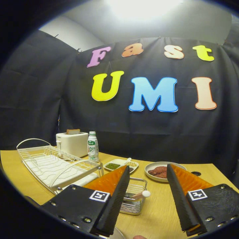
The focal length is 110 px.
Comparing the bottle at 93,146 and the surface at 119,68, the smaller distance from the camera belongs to the bottle at 93,146.
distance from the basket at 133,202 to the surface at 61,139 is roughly 49.8 cm
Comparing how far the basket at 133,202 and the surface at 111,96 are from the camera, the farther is the surface at 111,96.
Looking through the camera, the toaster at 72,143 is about 57.1 cm away.
